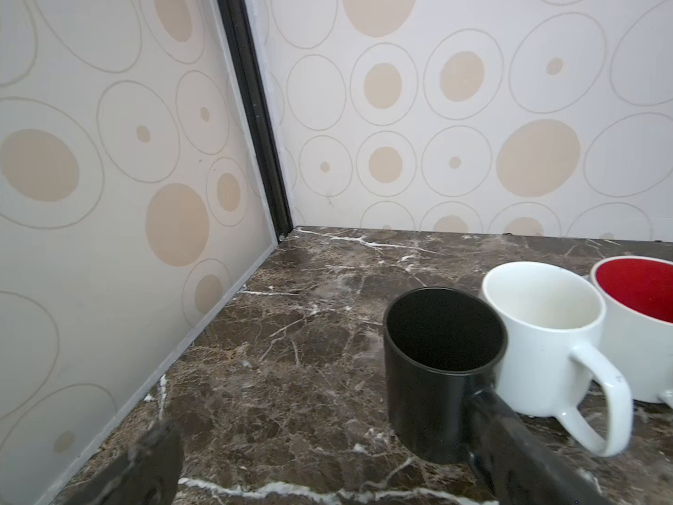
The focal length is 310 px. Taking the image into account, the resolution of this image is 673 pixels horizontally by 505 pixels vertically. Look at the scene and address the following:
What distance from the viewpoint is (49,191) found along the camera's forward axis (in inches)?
11.35

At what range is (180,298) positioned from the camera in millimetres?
431

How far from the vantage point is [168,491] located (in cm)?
8.4

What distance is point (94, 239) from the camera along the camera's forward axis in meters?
0.33

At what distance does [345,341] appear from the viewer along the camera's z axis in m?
0.34

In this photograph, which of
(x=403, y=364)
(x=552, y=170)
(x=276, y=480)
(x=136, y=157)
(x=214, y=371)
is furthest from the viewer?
(x=552, y=170)

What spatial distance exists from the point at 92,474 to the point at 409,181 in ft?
1.71

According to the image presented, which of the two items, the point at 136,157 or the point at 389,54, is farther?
the point at 389,54

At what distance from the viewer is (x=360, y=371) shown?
307 mm

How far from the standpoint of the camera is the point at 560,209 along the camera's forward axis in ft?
1.56

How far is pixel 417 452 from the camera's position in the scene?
23.3cm

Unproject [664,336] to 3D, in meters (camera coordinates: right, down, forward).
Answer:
(0.227, 0.055, 0.211)

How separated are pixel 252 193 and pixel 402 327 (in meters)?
0.42

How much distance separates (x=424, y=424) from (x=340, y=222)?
0.44 metres

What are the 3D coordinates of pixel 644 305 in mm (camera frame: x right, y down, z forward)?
(273, 44, 271)

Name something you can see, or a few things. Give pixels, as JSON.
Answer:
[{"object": "plain black mug", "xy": [434, 367]}]

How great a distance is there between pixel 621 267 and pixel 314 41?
0.47 metres

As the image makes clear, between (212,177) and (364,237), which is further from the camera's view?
(364,237)
